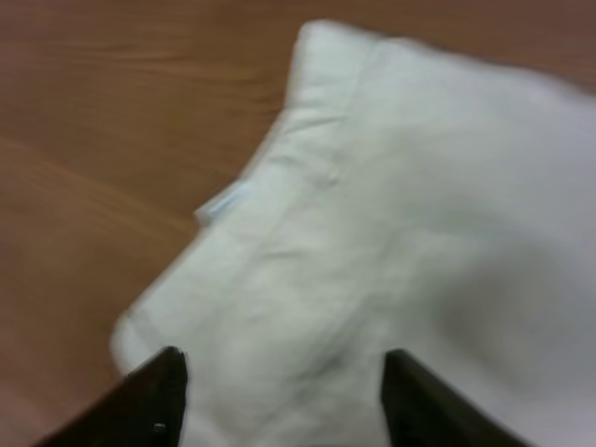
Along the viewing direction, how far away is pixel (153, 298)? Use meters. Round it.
Maybe 0.26 meters.
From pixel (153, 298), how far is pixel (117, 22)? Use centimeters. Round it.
The distance is about 27 centimeters.
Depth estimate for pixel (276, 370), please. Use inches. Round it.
About 9 inches.
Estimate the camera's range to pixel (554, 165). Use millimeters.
Roughly 205 millimeters.
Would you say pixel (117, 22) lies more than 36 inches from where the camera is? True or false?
false
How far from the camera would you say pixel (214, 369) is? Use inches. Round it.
The camera is 9 inches from pixel (214, 369).
